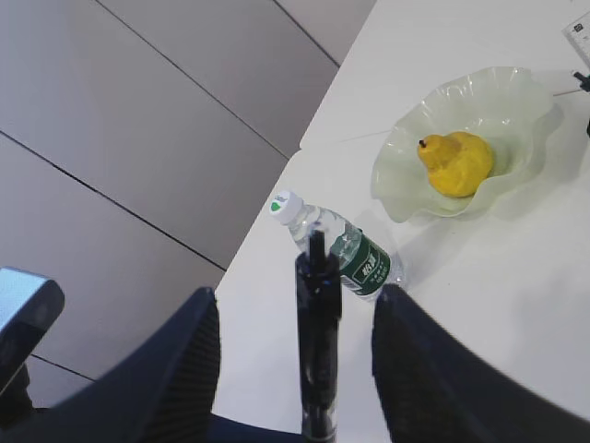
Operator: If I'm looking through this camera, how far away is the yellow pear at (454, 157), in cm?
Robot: 49.3 centimeters
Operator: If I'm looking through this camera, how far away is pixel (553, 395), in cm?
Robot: 34.6 centimeters
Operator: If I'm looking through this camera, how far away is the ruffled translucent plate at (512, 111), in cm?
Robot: 53.2 centimeters
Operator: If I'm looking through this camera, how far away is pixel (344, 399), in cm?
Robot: 49.0 centimeters
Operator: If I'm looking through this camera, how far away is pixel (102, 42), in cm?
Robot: 104.3 centimeters
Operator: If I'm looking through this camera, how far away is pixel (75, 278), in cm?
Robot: 104.7 centimeters
